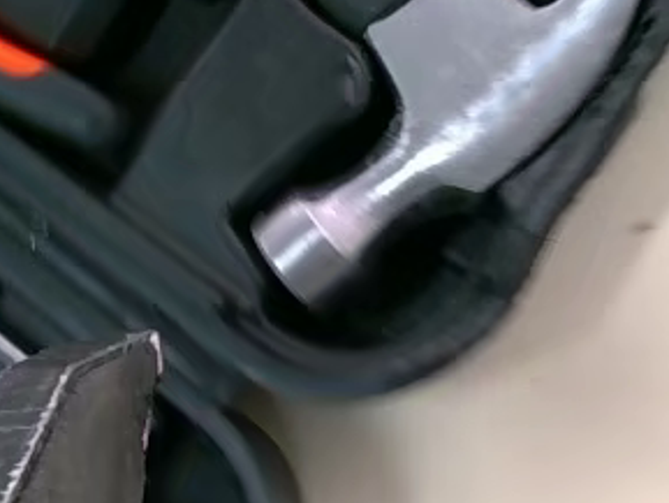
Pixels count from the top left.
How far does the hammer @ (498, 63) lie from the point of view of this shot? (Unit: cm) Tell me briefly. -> The camera is 15.6 centimeters from the hammer @ (498, 63).
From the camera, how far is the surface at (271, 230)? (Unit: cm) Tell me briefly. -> The camera is 16.0 centimeters from the surface at (271, 230).
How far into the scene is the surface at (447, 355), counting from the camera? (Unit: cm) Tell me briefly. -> That's 15.2 centimeters.
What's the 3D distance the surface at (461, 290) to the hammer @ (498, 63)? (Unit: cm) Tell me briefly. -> Looks like 3.9 centimeters.
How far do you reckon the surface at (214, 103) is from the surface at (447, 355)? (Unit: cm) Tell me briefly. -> Close to 6.2 centimeters.
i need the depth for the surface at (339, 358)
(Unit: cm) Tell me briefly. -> Depth: 15.2 centimeters.
